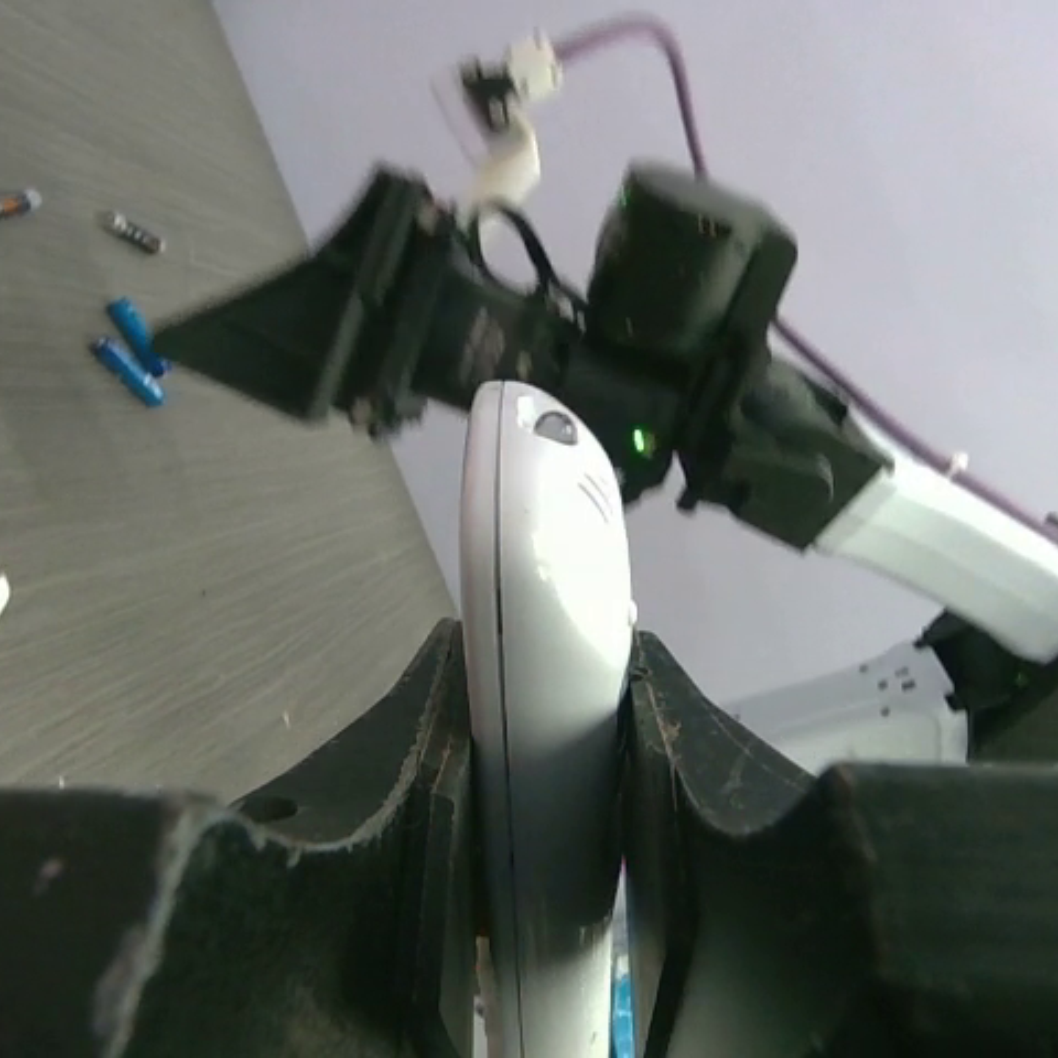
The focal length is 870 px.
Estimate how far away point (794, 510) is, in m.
0.35
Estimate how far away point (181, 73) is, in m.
0.64
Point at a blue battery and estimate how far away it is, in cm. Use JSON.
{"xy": [115, 358], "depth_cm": 42.0}
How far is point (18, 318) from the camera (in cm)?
37.2
